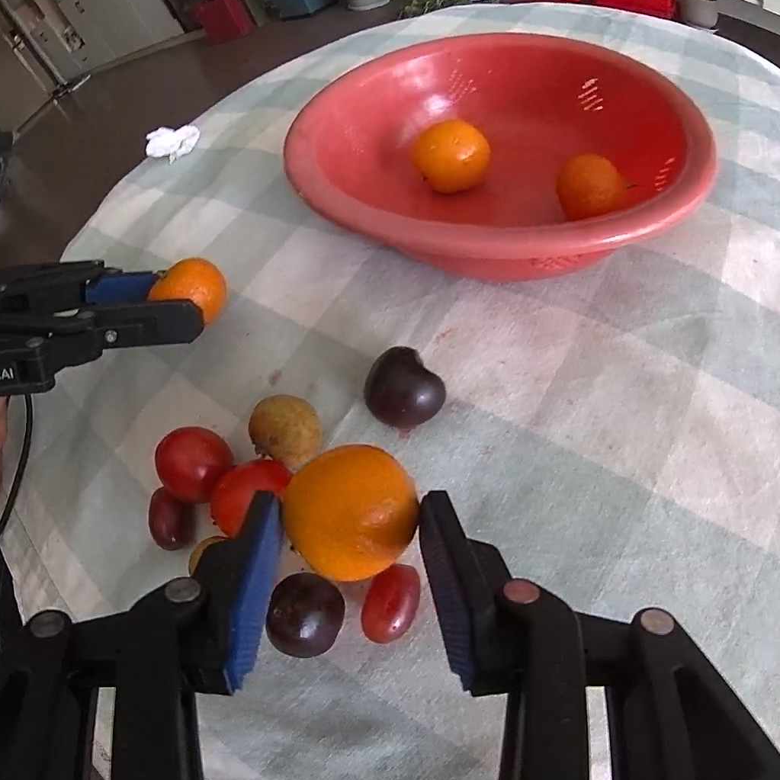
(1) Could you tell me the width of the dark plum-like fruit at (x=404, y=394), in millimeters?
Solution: My estimate is 29mm.
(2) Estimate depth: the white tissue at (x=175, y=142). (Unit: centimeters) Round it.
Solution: Somewhere near 35cm.
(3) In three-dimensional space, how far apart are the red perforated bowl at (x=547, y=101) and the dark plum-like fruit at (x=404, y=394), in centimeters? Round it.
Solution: I get 20cm.
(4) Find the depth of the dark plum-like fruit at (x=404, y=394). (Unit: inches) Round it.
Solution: Roughly 6in from the viewpoint.
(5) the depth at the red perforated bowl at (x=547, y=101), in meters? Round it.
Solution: 0.22m or so.
